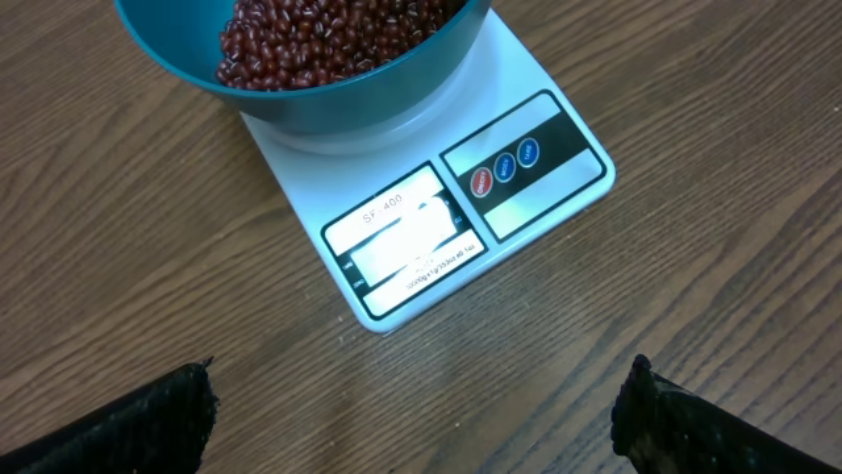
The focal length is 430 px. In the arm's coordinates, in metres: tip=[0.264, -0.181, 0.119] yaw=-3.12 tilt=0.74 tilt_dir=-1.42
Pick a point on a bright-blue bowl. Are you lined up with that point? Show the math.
Bright-blue bowl: at (174, 26)
Going straight down, the gripper lands at: (449, 373)
Offset right in the image ~ -0.119 m
Offset up in the image ~ 0.149 m
Image right, in the arm's axes = (cos(yaw), sin(yaw)) = (cos(-3.12), sin(-3.12)) = (-1.000, -0.022)
Image up, in the arm's axes = (-sin(yaw), cos(yaw)) = (0.022, -1.000)
Move = offset right * image right + offset up * image up = -0.119 * (-1.000, -0.022) + 0.149 * (0.022, -1.000) = (0.122, -0.146) m
Target = tip + move = (0.264, -0.181) + (0.122, -0.146) = (0.386, -0.327) m
Length of the move = sqrt(0.122**2 + (-0.146)**2) = 0.190 m
Lined up (within 0.02 m)? 0.190 >= 0.02, so no
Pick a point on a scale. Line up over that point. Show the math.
Scale: at (425, 192)
Going straight down, the gripper lands at: (449, 373)
Offset right in the image ~ -0.011 m
Offset up in the image ~ 0.089 m
Image right, in the arm's axes = (cos(yaw), sin(yaw)) = (cos(-3.12), sin(-3.12)) = (-1.000, -0.022)
Image up, in the arm's axes = (-sin(yaw), cos(yaw)) = (0.022, -1.000)
Move = offset right * image right + offset up * image up = -0.011 * (-1.000, -0.022) + 0.089 * (0.022, -1.000) = (0.013, -0.089) m
Target = tip + move = (0.264, -0.181) + (0.013, -0.089) = (0.277, -0.270) m
Length of the move = sqrt(0.013**2 + (-0.089)**2) = 0.090 m
Lined up already (within 0.02 m)? 0.090 >= 0.02, so no
